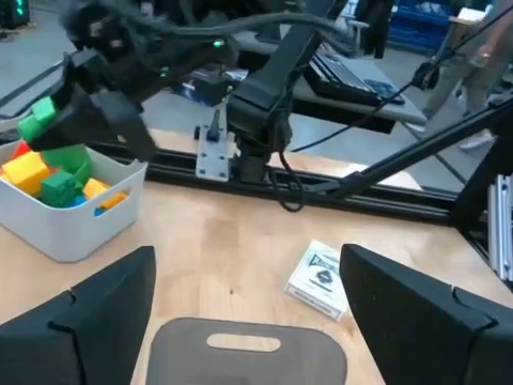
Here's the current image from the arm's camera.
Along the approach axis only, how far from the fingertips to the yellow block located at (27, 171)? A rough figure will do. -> The yellow block located at (27, 171) is 27 cm ahead.
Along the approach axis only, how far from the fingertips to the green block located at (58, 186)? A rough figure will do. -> The green block located at (58, 186) is 25 cm ahead.
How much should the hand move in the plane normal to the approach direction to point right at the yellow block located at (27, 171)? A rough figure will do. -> To line the gripper up with the yellow block located at (27, 171) in its own frame, it should move 22 cm left and 5 cm down.
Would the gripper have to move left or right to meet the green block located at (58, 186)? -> I'm going with left.
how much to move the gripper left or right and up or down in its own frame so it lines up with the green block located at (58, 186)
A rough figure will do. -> To center the green block located at (58, 186) on the tool axis, the gripper moves 18 cm left and 6 cm down.
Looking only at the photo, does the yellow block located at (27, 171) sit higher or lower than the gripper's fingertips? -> The yellow block located at (27, 171) is higher in the photo.
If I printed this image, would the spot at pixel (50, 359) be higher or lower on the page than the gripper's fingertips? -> In the image, the spot at pixel (50, 359) appears lower than the gripper's fingertips.
